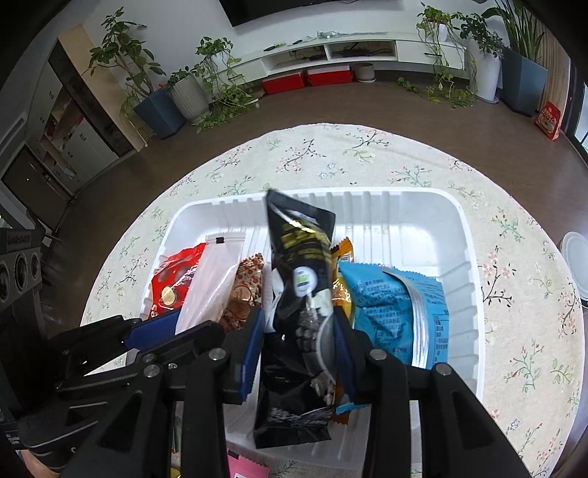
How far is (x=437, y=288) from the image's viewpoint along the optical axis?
11.3 cm

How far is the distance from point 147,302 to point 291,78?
75.68 inches

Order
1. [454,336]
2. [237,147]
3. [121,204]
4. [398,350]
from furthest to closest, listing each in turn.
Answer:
[121,204] → [237,147] → [454,336] → [398,350]

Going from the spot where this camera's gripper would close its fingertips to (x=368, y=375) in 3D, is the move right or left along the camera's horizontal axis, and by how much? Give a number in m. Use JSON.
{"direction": "right", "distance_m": 0.024}

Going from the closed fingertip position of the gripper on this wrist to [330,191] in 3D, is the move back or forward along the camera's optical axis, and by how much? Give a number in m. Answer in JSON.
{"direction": "forward", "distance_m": 0.040}

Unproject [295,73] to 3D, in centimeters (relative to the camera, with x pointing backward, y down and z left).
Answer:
(-136.3, -145.9, -0.4)

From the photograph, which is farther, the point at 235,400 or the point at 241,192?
the point at 241,192

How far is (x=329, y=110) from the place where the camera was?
1.181m

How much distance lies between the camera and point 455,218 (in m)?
0.133

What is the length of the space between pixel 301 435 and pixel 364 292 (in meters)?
0.081

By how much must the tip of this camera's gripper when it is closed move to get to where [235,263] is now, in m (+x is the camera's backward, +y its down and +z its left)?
(-0.007, -0.032, 0.038)

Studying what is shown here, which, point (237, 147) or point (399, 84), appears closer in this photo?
point (237, 147)

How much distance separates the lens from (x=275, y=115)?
1.327 m

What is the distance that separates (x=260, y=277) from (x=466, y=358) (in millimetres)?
155

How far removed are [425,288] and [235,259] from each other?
114 mm

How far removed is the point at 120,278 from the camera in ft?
0.805

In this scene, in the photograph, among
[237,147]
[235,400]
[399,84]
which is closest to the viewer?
[235,400]

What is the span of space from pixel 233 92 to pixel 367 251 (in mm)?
1903

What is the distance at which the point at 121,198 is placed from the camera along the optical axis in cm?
158.9

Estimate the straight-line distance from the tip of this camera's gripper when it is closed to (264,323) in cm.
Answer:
3.1

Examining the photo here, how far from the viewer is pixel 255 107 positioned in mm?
1499

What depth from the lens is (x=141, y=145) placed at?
207.8 centimetres

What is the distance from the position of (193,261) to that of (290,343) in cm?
10.4

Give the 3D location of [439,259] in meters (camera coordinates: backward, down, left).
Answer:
(-0.146, 0.003, -0.110)

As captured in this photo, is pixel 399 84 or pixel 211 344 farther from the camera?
pixel 399 84

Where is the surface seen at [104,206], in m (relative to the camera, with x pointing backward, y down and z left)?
(-1.717, -0.525, 2.028)

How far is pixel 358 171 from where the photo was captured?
213 mm
